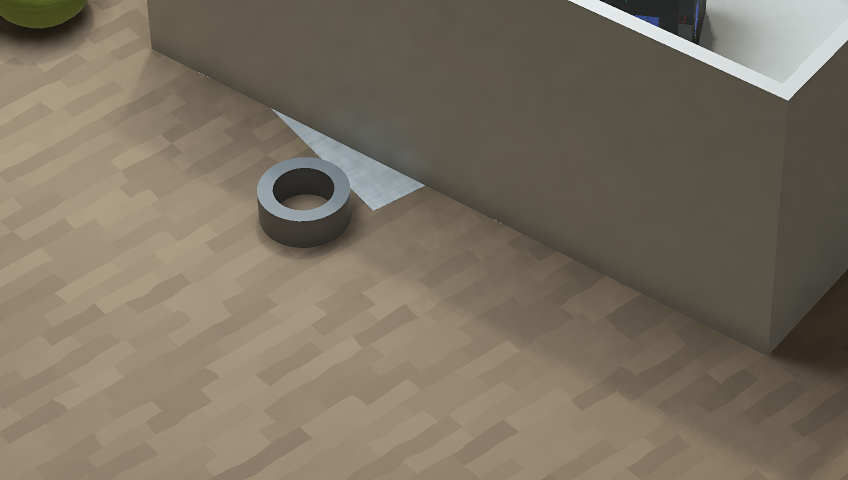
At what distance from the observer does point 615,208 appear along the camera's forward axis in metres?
1.63

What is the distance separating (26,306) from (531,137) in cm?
27.0

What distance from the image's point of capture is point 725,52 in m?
1.78

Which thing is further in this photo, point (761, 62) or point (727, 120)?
point (761, 62)

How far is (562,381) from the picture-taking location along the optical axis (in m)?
1.61

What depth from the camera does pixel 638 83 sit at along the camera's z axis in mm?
1561

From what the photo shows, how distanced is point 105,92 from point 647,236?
0.33m

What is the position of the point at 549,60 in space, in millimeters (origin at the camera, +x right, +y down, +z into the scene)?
(61, -87, 1592)

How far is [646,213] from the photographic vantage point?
161.4 cm

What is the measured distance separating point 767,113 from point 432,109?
22.0 centimetres

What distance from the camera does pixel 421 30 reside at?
1640 millimetres

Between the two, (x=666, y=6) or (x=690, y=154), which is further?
(x=666, y=6)

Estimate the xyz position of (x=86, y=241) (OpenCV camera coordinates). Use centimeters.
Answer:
(-17.4, 0.1, 168.9)

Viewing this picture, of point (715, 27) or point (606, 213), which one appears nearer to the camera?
point (606, 213)

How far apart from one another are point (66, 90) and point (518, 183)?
271mm

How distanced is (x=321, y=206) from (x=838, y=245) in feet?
0.87

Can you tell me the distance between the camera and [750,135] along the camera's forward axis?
5.029 feet

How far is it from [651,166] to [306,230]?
19.3 centimetres

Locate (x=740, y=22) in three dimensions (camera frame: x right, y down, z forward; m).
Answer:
(0.174, -0.120, 1.799)

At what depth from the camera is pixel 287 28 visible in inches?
67.26

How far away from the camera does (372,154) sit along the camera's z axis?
1.73 m
